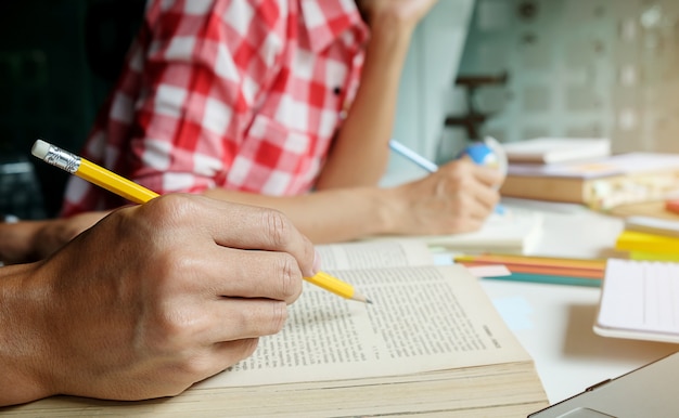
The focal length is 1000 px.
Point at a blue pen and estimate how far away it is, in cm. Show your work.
Position in the image: (433, 165)
Edges: (389, 144), (503, 207)
Apparent size = √((503 − 389)² + (207 − 144)²) = 130 px
True size ≈ 12.5 cm
Depth = focal length × true size / apparent size = 1000 × 12.5 / 130 = 96.2 cm
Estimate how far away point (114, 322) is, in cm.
53.5
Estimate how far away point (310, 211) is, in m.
0.842
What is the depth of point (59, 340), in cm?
54.3
